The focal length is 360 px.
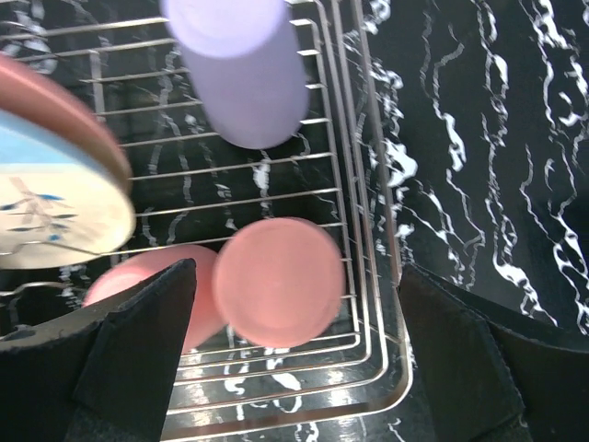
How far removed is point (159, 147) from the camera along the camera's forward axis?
0.329m

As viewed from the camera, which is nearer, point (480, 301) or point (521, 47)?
point (480, 301)

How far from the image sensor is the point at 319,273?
167mm

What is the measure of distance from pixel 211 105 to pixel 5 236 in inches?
7.01

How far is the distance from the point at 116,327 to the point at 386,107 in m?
0.303

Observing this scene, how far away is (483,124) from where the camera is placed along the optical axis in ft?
1.075

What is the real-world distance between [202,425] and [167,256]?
7.29 inches

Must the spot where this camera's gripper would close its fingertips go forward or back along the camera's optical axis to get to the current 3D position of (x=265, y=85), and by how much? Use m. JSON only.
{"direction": "forward", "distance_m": 0.062}

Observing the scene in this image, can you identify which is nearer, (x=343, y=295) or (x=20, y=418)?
(x=20, y=418)

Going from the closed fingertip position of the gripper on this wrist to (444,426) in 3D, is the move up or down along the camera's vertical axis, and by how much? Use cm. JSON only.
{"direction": "down", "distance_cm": 4.0}

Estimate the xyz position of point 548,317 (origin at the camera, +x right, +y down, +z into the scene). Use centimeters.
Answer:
(22.3, 8.2, 31.7)

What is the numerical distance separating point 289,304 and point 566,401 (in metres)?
0.120

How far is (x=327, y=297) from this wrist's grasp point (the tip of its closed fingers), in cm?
2.7

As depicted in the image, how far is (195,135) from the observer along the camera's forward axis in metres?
0.329

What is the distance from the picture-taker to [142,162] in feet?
1.079

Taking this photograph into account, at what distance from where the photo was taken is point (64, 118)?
0.615ft

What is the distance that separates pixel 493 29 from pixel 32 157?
38.4 cm

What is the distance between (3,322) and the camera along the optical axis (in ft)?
1.056

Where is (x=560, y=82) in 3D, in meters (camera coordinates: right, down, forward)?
(0.243, -0.132, 0.329)

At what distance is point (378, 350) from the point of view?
0.317m

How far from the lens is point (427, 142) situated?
0.327 metres

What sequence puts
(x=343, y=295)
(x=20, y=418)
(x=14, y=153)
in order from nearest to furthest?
(x=20, y=418), (x=14, y=153), (x=343, y=295)

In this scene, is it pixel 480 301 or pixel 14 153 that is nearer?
pixel 480 301

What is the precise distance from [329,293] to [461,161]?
0.743 ft

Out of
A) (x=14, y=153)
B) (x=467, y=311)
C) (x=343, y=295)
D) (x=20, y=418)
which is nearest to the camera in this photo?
(x=20, y=418)

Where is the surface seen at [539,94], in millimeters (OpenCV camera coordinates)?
(223, -120, 329)

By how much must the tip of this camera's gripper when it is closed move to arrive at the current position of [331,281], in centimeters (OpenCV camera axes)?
(1.7, 0.7, 1.8)
